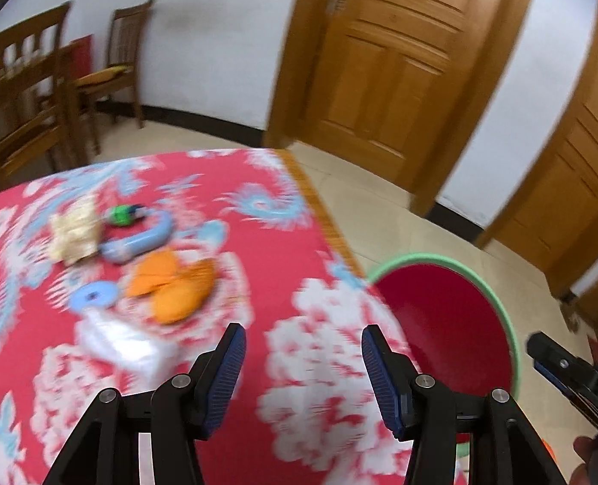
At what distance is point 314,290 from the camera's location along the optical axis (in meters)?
0.22

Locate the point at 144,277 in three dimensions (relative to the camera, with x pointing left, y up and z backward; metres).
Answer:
(0.119, -0.025, -0.178)

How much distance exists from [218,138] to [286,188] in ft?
4.54

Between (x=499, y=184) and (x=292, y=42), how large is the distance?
1228mm

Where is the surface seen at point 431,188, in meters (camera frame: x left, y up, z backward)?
(-0.680, 0.286, -1.225)

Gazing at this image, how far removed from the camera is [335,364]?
0.581 feet

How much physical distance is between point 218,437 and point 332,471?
77 millimetres

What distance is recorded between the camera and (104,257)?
194mm

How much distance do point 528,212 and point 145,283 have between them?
6.113ft

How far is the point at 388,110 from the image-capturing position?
1.27 meters

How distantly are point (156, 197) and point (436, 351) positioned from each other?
478mm

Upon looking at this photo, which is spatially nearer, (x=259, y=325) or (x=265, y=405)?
(x=265, y=405)

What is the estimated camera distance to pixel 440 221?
1320mm

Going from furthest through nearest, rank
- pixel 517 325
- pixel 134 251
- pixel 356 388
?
pixel 517 325 → pixel 134 251 → pixel 356 388

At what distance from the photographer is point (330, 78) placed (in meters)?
1.28

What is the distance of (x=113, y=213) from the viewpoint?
0.675 ft

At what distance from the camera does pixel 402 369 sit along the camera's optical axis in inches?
3.14

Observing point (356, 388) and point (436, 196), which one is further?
point (436, 196)

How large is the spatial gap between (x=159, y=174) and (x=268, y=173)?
0.456 feet

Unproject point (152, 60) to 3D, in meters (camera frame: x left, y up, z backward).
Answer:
(0.943, 1.192, -1.209)

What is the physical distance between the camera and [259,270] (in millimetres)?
222

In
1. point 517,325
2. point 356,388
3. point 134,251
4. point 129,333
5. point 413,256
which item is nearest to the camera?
point 129,333

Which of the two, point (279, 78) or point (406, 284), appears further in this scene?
point (279, 78)
